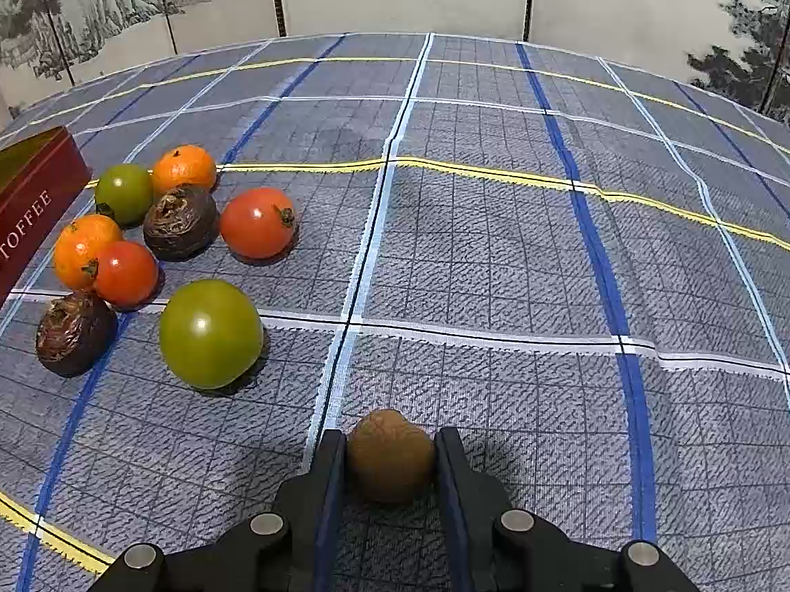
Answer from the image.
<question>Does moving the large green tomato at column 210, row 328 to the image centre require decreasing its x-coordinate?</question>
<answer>No.</answer>
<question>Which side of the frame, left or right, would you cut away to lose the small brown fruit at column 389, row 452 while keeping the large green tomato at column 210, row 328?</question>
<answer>Right.</answer>
